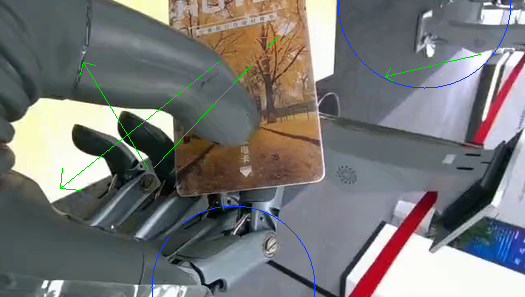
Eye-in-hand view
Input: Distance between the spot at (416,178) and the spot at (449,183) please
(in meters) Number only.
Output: 0.11
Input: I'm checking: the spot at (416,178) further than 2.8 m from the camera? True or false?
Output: false
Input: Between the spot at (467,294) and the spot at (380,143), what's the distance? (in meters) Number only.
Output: 2.46
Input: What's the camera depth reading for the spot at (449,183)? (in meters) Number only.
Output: 1.19
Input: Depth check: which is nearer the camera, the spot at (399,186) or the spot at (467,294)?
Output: spot at (399,186)
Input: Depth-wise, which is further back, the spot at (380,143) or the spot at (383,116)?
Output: spot at (383,116)
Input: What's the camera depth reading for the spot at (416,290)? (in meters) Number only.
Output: 3.12
